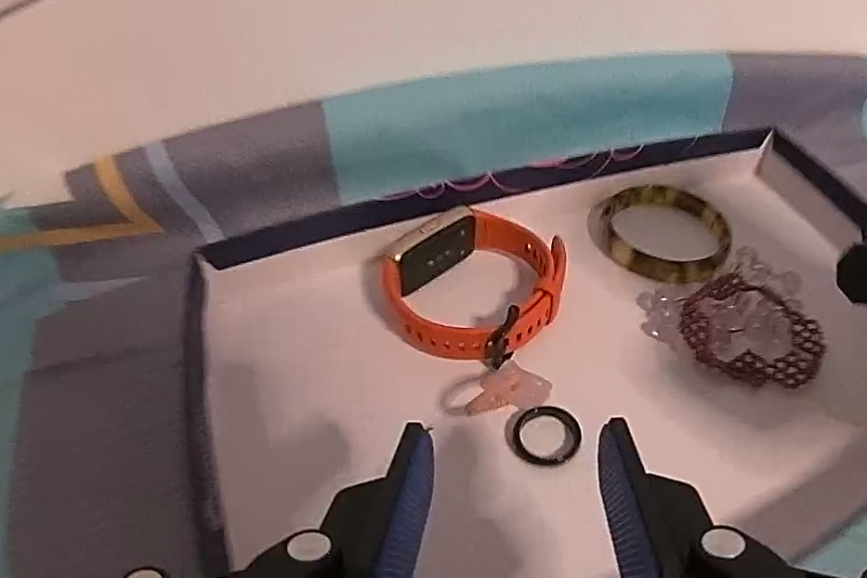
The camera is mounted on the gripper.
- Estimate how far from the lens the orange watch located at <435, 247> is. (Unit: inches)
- 8.7 in
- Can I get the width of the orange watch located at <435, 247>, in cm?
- 6.7 cm
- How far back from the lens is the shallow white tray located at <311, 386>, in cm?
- 19.4 cm
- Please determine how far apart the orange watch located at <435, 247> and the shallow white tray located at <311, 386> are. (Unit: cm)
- 7.2 cm
